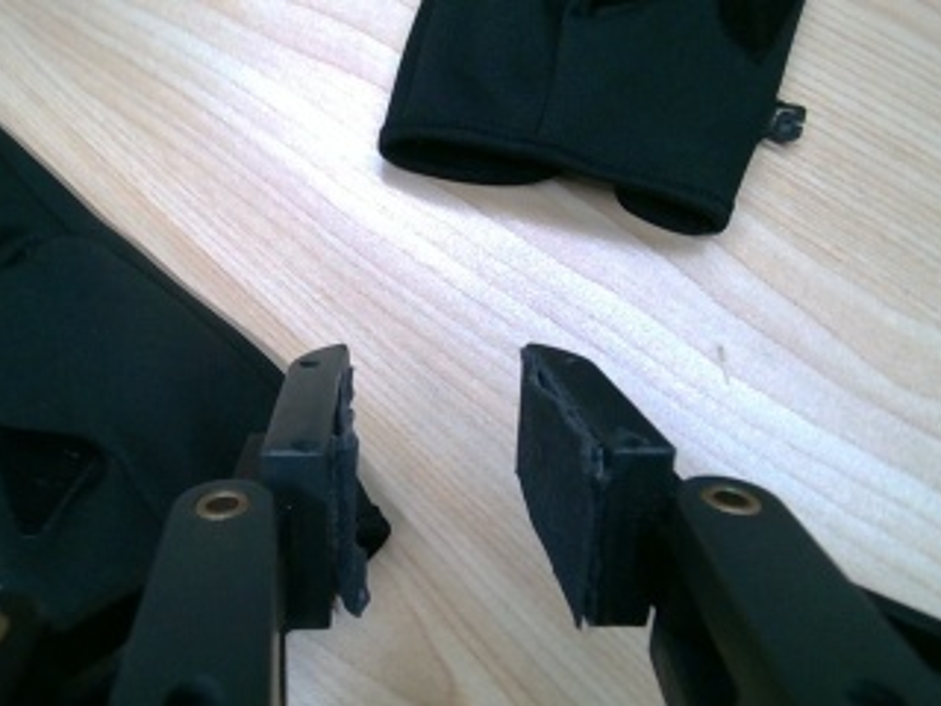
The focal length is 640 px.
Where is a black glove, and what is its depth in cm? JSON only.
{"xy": [613, 92], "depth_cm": 16.1}
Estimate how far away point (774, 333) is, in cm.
15.8
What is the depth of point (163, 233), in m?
0.17
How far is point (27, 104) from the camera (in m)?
0.19
